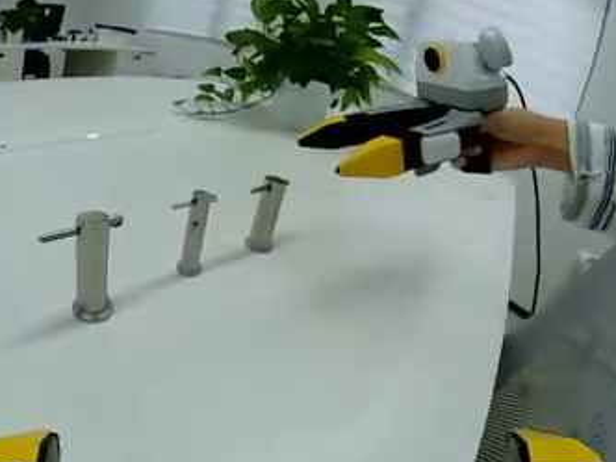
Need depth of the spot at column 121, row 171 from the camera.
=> 16.4in
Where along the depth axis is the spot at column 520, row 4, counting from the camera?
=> 74.5in
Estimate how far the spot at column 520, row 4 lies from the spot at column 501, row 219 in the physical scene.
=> 78.2in
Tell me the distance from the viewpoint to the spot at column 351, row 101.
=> 39.0in
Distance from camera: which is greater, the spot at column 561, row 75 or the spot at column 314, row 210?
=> The spot at column 561, row 75
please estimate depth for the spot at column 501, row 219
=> 31.7in
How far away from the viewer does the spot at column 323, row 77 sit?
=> 32.6in
